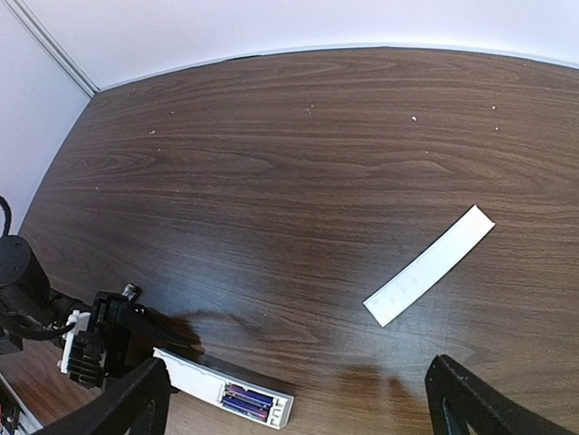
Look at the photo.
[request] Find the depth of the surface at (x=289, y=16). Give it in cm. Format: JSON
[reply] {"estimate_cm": 44.7}
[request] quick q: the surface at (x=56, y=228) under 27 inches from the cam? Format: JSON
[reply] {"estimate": true}
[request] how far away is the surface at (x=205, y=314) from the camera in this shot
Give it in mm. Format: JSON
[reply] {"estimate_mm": 304}
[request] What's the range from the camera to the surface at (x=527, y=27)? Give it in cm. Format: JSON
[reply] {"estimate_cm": 32.2}
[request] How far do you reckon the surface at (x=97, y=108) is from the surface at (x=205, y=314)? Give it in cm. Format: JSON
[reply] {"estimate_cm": 62.5}
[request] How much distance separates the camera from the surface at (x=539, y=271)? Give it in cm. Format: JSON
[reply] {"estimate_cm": 22.8}
